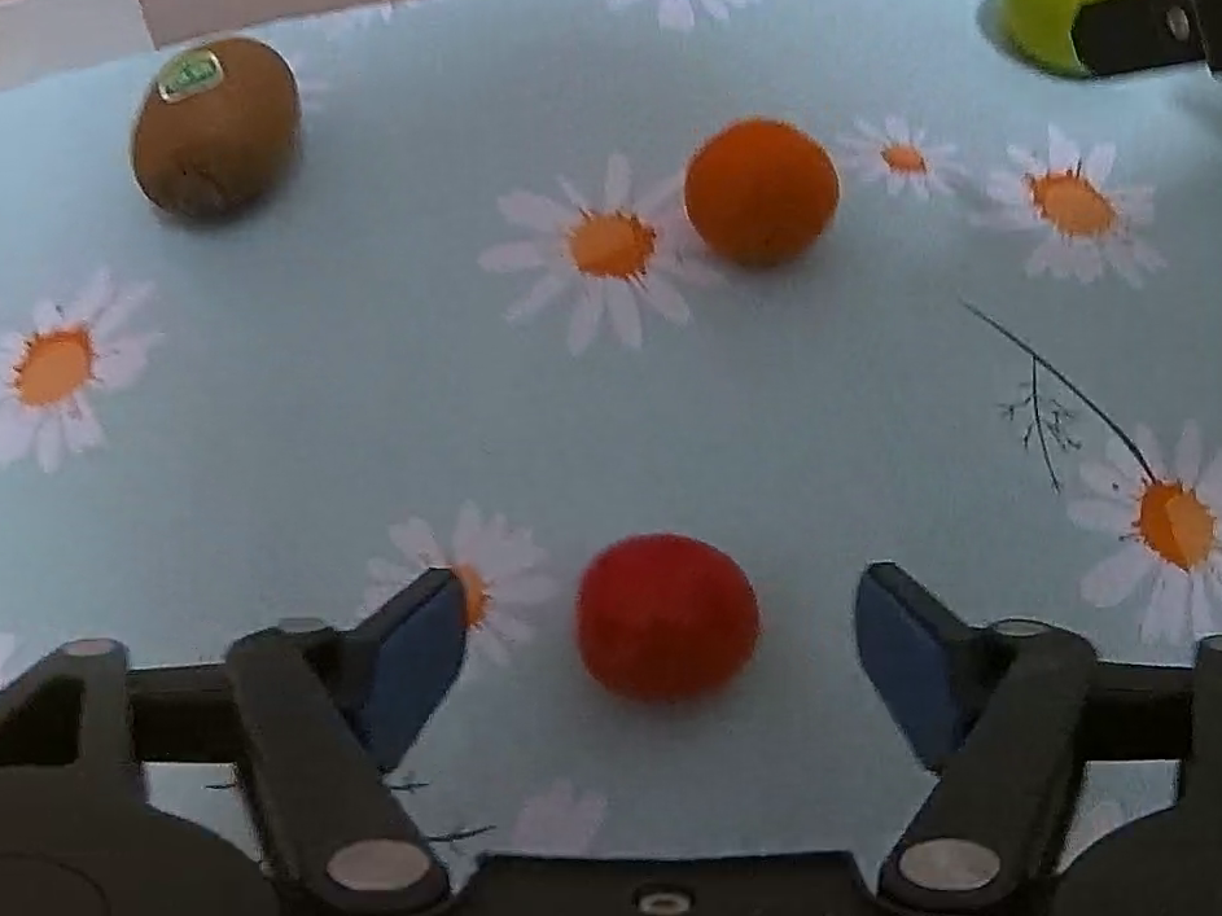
**Question:** Seen by the camera, which item is not farther left, the orange at (760, 185) or the kiwi?
A: the kiwi
B: the orange
**Answer:** B

**Question:** Is the orange at (760, 185)'s center x pixel coordinate less than the kiwi's?
A: no
B: yes
**Answer:** A

